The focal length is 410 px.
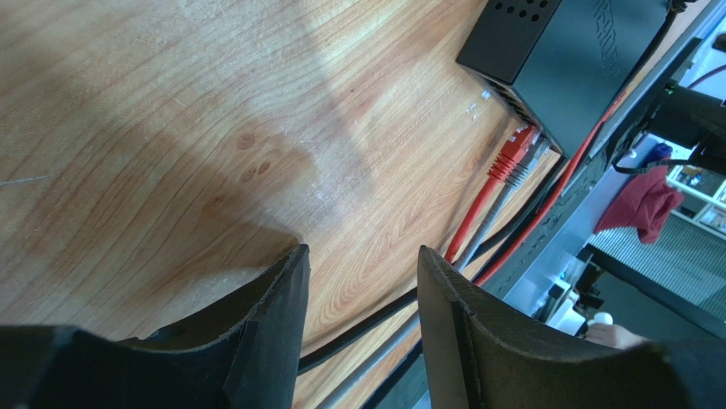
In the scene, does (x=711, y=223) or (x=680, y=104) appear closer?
(x=680, y=104)

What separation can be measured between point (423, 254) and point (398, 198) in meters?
0.05

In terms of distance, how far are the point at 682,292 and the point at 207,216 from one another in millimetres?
5061

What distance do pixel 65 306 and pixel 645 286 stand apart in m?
5.00

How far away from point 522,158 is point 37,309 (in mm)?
227

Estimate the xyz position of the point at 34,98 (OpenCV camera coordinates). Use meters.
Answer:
(-0.057, -0.018, 0.070)

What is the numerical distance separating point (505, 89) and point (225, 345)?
133 millimetres

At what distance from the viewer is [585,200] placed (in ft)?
1.84

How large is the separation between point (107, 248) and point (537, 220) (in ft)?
1.17

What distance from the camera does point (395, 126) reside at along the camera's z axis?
0.15 metres

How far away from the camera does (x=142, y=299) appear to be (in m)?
0.11

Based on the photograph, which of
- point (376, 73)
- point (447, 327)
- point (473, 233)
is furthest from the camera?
point (473, 233)

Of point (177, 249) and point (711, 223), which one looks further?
point (711, 223)

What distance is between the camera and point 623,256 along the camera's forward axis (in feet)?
14.09

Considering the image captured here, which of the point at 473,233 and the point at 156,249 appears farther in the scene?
the point at 473,233

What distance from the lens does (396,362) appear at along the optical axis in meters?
0.33

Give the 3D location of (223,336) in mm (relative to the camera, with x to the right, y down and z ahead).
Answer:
(-24, 22, 69)

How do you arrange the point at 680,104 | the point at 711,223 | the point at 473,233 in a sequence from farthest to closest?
the point at 711,223 > the point at 680,104 > the point at 473,233

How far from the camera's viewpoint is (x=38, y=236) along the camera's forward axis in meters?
0.08

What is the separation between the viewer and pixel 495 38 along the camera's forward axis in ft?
0.48

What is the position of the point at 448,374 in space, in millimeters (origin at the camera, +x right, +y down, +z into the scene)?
(19, 38, 91)

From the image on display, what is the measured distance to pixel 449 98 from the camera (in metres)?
0.17

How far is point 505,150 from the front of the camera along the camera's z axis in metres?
0.22
